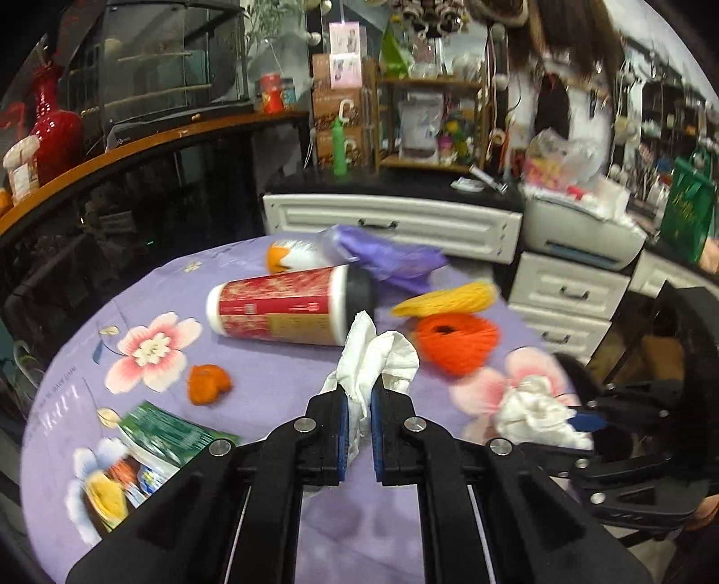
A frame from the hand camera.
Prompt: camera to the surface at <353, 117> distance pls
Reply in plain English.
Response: Close to 818 mm.

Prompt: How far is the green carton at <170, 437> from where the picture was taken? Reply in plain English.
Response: Around 147 mm.

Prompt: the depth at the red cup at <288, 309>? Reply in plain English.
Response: 250 mm, roughly.

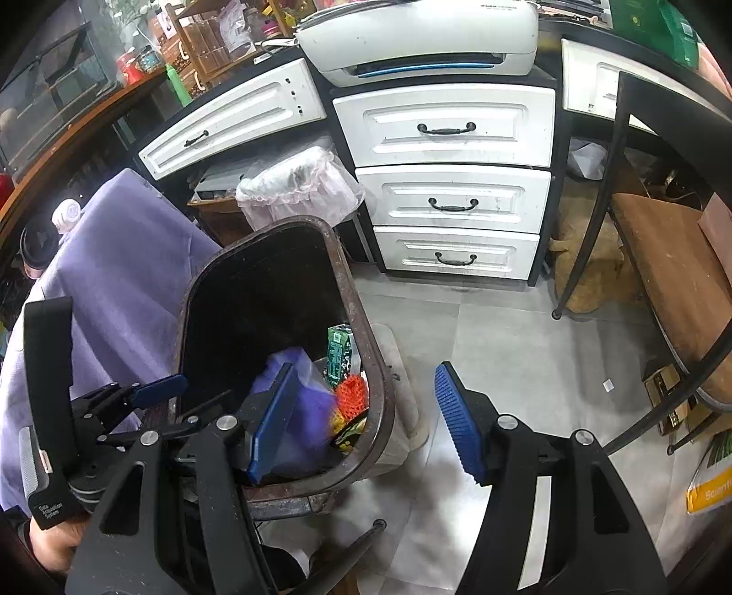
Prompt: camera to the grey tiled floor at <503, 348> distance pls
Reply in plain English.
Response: Close to 685 mm.

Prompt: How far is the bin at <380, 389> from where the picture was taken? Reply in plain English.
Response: Around 177 mm.

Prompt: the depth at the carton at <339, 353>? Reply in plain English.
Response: 437 mm, roughly.

